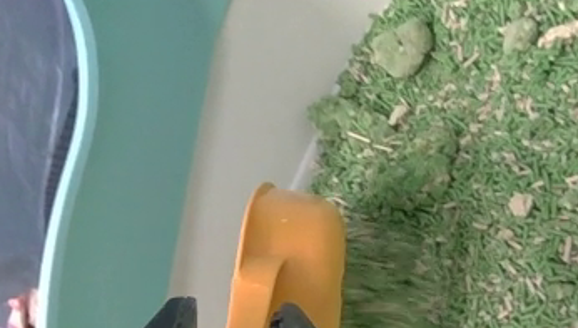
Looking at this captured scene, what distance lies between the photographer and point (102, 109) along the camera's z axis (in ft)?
0.958

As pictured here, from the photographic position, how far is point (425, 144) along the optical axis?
1.052 ft

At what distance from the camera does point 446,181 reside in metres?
0.306

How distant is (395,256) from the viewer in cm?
32.1

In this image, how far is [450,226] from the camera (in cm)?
30.2

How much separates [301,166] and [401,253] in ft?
0.253

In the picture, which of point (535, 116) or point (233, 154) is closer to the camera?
point (535, 116)

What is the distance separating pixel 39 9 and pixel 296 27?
4.72 inches

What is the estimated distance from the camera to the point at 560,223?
0.259 meters

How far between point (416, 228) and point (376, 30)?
0.103m

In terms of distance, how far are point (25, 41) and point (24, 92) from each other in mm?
21

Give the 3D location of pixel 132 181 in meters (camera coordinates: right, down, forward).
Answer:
(-0.068, 0.008, 0.310)

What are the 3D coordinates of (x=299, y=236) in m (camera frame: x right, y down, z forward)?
(0.003, 0.021, 0.206)

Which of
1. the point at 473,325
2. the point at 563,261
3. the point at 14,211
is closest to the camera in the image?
the point at 563,261

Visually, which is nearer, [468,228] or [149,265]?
[468,228]

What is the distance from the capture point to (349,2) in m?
0.354

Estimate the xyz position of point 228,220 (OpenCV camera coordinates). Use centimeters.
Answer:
(-3.0, 2.8, 35.4)

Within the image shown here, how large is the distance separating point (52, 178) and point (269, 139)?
107 mm

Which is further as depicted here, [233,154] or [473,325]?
[233,154]

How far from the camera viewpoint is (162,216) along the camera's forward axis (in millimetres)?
330

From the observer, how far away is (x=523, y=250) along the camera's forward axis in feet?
0.886

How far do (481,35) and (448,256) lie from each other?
92mm

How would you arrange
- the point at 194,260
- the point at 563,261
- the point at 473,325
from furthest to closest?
the point at 194,260 → the point at 473,325 → the point at 563,261
